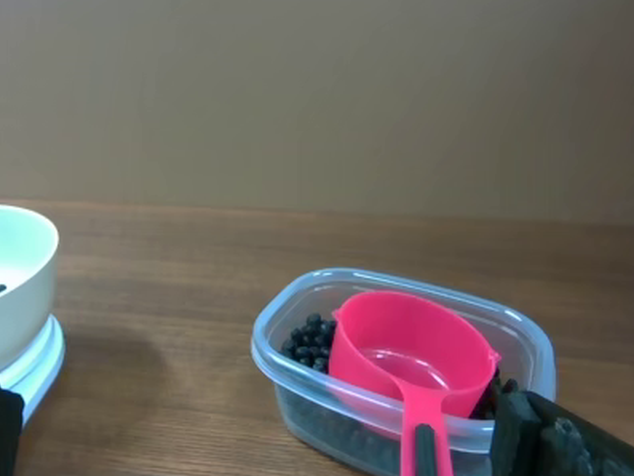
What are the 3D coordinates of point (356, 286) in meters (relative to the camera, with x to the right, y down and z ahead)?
(0.026, 0.033, 0.362)

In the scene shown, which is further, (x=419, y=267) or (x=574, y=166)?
(x=574, y=166)

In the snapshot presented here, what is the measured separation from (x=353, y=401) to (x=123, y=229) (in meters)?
0.403

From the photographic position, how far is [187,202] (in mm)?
636

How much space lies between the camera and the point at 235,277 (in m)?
0.493

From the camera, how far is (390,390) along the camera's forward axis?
0.258 meters

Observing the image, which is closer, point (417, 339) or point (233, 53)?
point (417, 339)

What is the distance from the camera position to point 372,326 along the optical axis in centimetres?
32.7

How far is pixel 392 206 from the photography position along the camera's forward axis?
0.637 metres

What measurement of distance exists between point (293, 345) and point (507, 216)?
15.84 inches

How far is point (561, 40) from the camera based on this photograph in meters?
0.549

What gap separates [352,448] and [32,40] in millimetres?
541

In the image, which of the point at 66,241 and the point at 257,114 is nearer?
the point at 66,241

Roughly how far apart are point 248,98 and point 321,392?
15.62 inches

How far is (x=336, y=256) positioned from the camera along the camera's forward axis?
540mm

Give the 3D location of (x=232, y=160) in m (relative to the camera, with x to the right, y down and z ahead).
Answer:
(-0.102, -0.093, 0.610)

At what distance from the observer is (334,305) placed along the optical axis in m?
0.364
